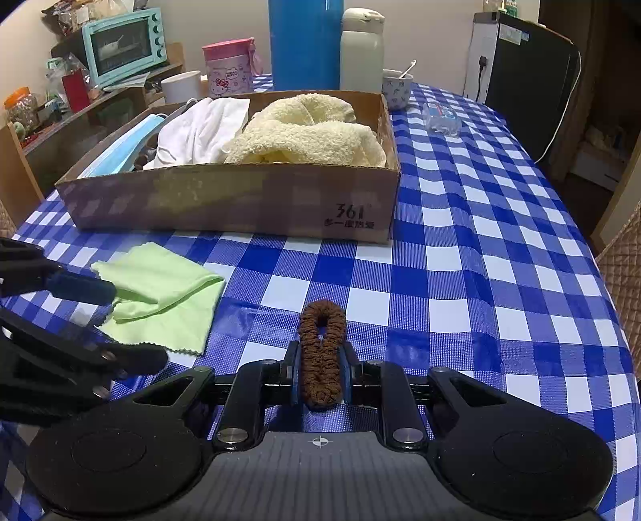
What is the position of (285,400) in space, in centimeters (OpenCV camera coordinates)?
(-1.1, 4.0, 9.1)

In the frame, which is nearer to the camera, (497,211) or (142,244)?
(142,244)

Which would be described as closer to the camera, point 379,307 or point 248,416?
point 248,416

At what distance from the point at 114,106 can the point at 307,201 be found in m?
1.22

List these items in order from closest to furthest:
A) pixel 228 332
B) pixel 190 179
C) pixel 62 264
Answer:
pixel 228 332 → pixel 190 179 → pixel 62 264

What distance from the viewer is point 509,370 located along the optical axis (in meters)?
0.16

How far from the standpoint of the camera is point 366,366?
0.321 ft

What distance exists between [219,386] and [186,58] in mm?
1491

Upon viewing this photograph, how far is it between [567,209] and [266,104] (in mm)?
418

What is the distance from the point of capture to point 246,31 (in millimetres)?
894

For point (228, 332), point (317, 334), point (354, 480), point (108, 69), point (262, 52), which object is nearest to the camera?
point (354, 480)

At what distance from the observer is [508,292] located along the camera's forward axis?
19.9cm

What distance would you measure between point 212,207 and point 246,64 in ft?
1.28

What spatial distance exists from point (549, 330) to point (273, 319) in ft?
0.67

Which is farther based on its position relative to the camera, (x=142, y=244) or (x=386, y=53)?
(x=386, y=53)

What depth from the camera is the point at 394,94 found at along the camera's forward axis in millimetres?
429

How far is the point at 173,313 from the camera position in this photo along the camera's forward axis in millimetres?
183

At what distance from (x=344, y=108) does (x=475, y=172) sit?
0.18 meters

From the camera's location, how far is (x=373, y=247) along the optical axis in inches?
9.09

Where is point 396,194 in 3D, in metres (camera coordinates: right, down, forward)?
(0.053, -0.057, 0.197)

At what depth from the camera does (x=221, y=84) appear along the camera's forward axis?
43.6 cm

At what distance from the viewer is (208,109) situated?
25.0 cm

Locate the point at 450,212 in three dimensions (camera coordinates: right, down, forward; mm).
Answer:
(123, -62, 260)
